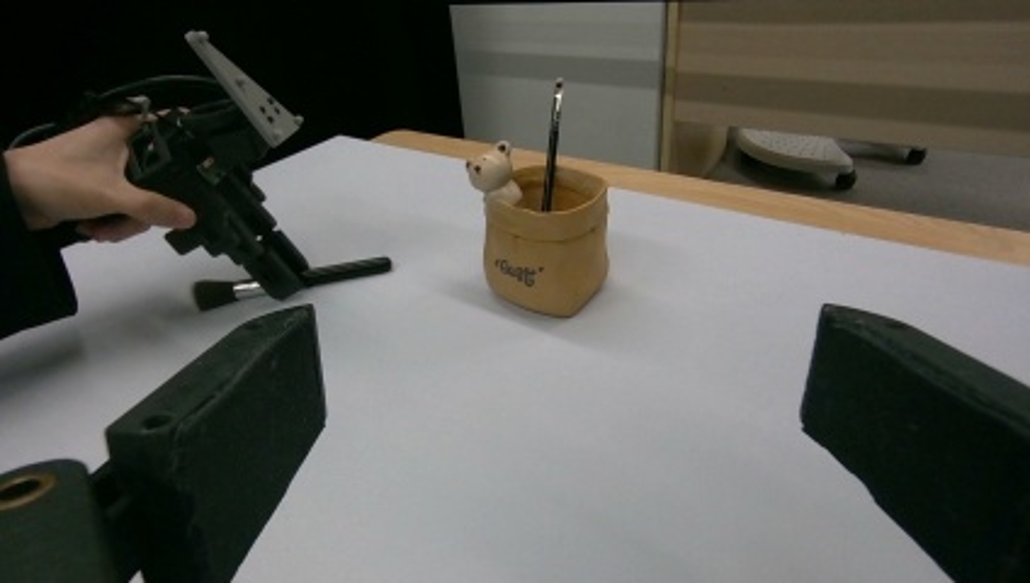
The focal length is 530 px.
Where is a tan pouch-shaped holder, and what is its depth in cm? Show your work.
Location: (545, 248)
Edge pixels: (487, 240), (606, 240)
Apparent size = 606 - 487 = 119 px
Actual size ≈ 7.5 cm
Distance = focal length * actual size / apparent size = 530 * 7.5 / 119 = 33.4 cm
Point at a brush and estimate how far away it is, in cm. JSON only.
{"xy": [217, 295], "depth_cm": 39.7}
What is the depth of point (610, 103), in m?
1.55
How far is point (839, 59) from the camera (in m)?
1.22
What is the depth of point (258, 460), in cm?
7.1
